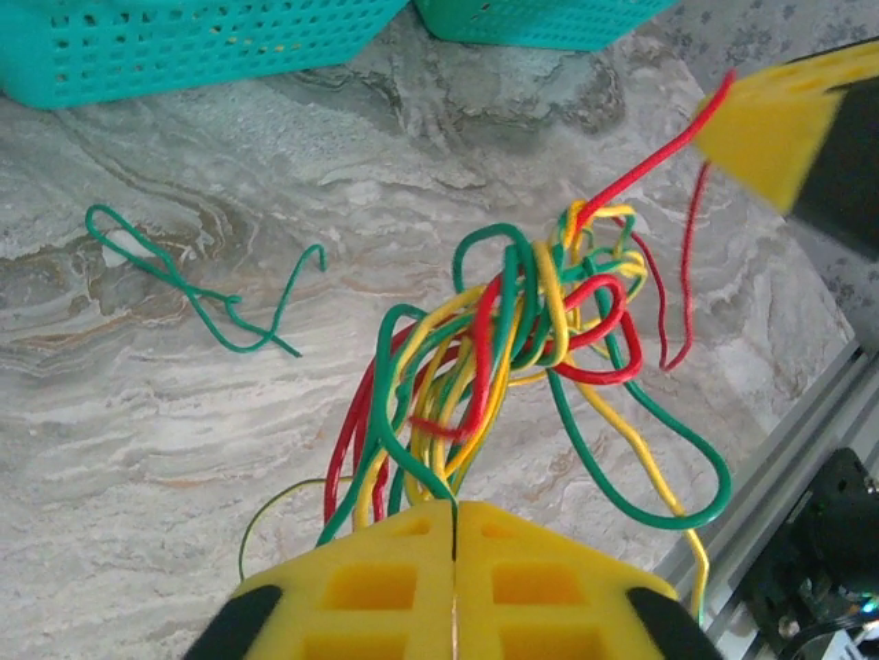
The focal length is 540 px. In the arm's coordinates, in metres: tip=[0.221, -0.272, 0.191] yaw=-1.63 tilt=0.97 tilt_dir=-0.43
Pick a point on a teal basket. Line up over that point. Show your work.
Teal basket: pixel (539, 24)
Spot straight below the gripper: (269, 560)
Gap right in the image ≈ 0.140 m
Gap up in the image ≈ 0.378 m
Image right, in the arm's axes = (cos(yaw), sin(yaw)) = (cos(-1.63), sin(-1.63)) = (-0.059, -0.998)
Image up, in the arm's axes = (-sin(yaw), cos(yaw)) = (0.998, -0.059)
Move = gap right × image right + gap up × image up = 0.140 × (-0.059, -0.998) + 0.378 × (0.998, -0.059) = (0.369, -0.162) m
New position = tip + move = (0.221, -0.272) + (0.369, -0.162) = (0.590, -0.434) m
Distance to move = √(0.369² + (-0.162)²) = 0.403 m
Lined up before moving (within 0.02 m)? 0.403 ≥ 0.02, so no
